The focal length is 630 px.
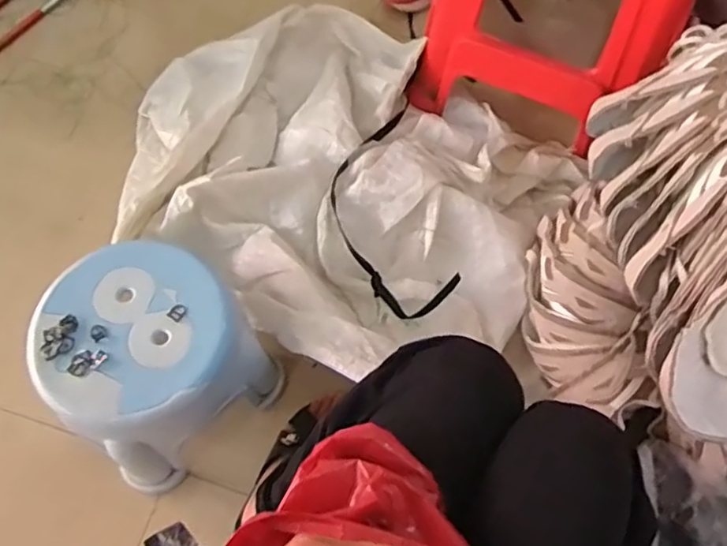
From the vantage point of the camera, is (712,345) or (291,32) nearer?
(712,345)

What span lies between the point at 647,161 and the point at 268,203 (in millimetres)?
528

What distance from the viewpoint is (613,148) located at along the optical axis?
0.81 meters

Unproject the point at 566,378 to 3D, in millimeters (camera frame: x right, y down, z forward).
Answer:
(260, 135, 808)

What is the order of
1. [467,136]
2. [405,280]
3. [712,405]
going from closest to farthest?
1. [712,405]
2. [405,280]
3. [467,136]

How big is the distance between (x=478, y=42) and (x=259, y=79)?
38.5 cm

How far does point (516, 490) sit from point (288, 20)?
3.198 feet

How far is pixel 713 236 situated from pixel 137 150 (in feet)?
2.90

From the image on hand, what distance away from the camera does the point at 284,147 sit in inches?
41.46

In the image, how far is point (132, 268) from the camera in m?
0.76

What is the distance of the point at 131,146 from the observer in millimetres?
1088

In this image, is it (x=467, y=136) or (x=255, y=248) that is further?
(x=467, y=136)

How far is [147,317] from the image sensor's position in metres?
0.74

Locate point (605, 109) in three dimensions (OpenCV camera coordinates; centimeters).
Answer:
(30.9, -20.9, 80.6)

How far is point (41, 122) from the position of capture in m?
1.12

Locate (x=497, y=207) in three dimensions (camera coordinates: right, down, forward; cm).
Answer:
(21.8, -10.7, 102.1)

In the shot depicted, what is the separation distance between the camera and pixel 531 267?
0.91 meters

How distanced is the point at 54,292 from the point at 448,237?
1.764ft

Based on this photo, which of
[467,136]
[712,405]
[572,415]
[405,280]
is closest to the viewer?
[572,415]

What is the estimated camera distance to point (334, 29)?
1.19 metres

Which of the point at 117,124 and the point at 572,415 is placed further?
the point at 117,124

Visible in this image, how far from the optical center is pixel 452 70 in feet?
3.46

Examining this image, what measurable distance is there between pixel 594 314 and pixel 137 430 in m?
0.57
